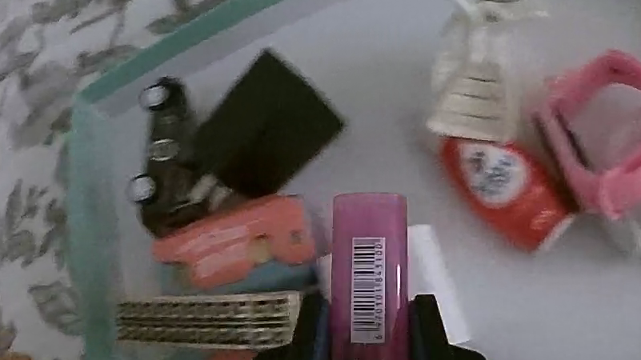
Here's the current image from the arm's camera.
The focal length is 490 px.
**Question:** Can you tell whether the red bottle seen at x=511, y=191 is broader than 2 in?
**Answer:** no

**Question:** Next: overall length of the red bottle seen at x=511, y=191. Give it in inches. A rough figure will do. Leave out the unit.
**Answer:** 2

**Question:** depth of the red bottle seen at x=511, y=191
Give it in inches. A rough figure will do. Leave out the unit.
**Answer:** 6

